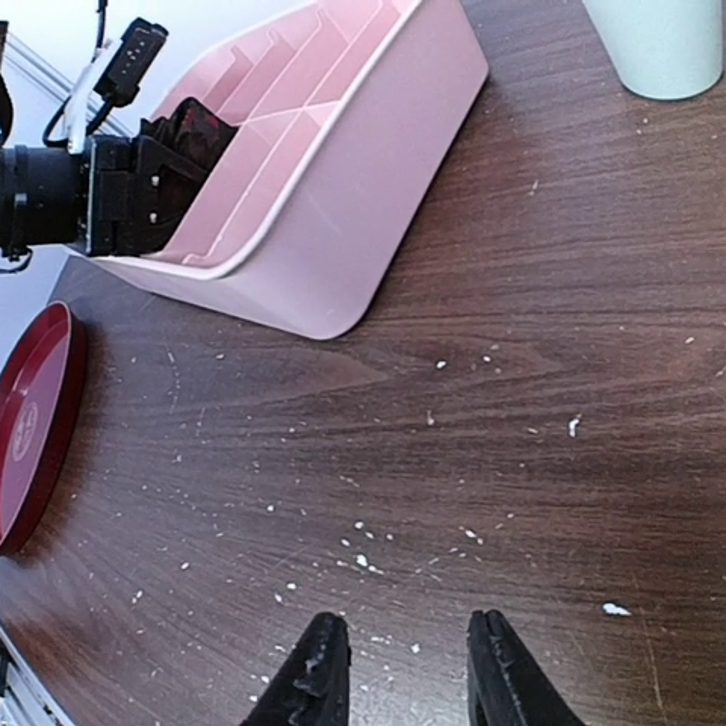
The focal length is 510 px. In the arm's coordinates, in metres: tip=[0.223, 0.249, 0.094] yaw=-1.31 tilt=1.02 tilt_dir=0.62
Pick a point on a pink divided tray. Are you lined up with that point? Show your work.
Pink divided tray: pixel (350, 94)
Going straight down, the gripper lands at: (535, 623)
Offset right in the picture ≈ -0.024 m
Offset up in the picture ≈ 0.208 m
Picture right, in the arm's axes = (cos(yaw), sin(yaw)) = (cos(-1.31), sin(-1.31)) = (0.258, -0.966)
Picture up, in the arm's axes = (-sin(yaw), cos(yaw)) = (0.966, 0.258)
Move = offset right × picture right + offset up × picture up = -0.024 × (0.258, -0.966) + 0.208 × (0.966, 0.258) = (0.195, 0.077) m
Goal = tip + move = (0.223, 0.249) + (0.195, 0.077) = (0.418, 0.326) m
Distance to move = √(0.195² + 0.077²) = 0.210 m
Lined up (within 0.02 m)? 0.210 ≥ 0.02, so no
